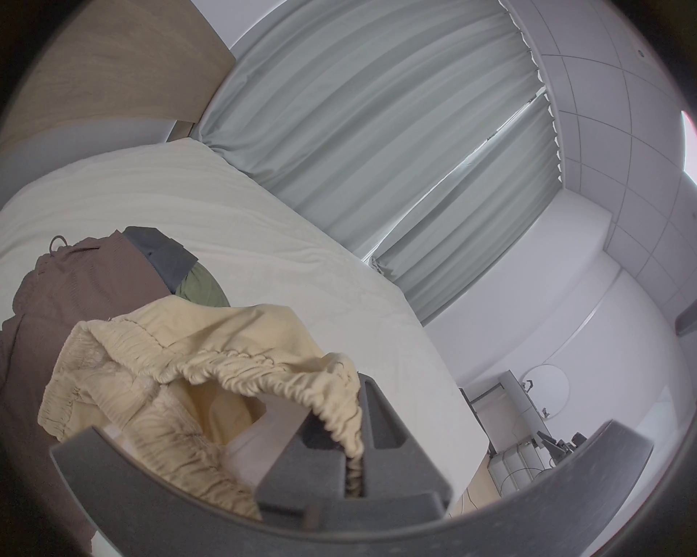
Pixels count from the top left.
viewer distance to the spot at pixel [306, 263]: 71 cm
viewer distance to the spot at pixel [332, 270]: 86 cm
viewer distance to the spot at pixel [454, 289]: 197 cm
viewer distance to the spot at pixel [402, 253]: 152 cm
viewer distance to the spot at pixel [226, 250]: 42 cm
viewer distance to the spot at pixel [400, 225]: 139 cm
